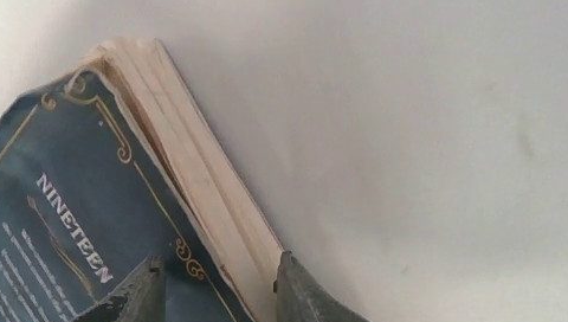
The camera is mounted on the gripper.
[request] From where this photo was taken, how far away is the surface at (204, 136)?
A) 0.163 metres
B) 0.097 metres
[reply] A
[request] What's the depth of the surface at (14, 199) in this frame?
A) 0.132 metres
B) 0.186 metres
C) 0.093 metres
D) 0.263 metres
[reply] B
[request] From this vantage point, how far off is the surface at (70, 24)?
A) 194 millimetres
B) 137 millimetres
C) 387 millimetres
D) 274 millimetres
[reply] A
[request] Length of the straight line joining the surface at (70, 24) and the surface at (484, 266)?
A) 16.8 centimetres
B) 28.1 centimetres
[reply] A
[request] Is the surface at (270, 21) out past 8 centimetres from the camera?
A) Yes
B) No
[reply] A
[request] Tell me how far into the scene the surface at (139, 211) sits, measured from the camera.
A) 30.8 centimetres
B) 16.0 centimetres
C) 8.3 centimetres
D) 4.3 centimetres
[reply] B
